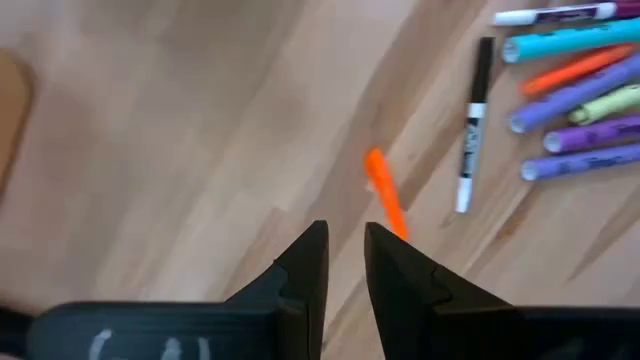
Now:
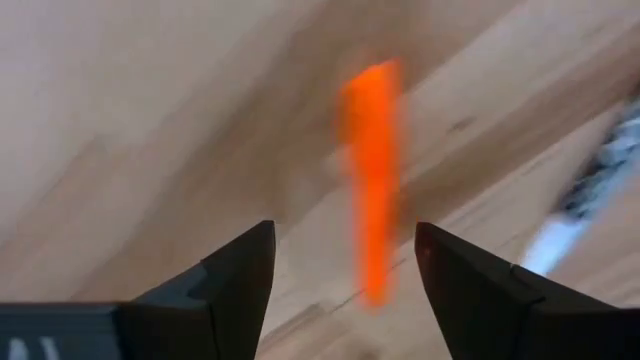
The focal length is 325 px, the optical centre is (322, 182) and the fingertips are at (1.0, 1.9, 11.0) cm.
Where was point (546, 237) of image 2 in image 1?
[463, 188]
